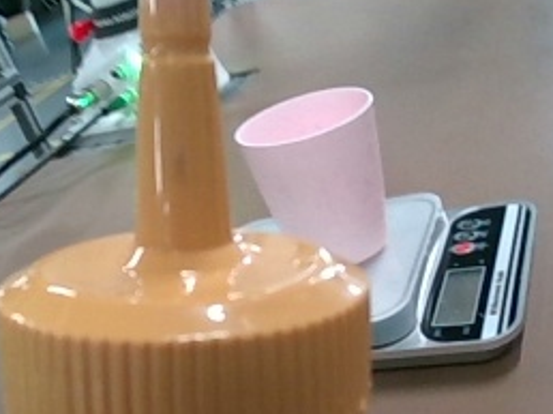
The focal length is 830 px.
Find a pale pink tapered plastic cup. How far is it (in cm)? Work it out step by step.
Pixel: (314, 155)
Opposite edges: (260, 187), (381, 170)
Size in pixels = sqrt((381 - 260)**2 + (187 - 170)**2) = 122 px
Real size ~ 6.5 cm
Depth = focal length * real size / size in pixels = 830 * 6.5 / 122 = 44.2 cm
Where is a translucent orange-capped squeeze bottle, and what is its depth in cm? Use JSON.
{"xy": [185, 357], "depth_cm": 8.6}
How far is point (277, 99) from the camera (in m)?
0.944
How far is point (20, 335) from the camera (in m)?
0.093
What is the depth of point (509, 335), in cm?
39.3
